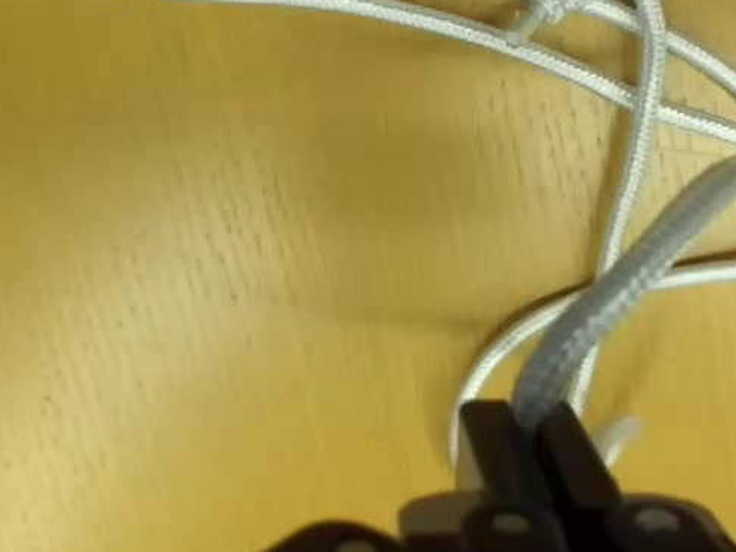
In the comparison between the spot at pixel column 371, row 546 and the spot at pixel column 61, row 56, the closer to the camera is the spot at pixel column 371, row 546.
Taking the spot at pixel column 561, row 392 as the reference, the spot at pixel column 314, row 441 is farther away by 8.2 in.
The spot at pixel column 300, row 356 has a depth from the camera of 14.5 in.
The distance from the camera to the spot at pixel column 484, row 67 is 13.6 in.
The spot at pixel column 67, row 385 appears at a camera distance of 14.7 in.
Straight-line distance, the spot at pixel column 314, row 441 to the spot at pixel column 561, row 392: 8.5 in.
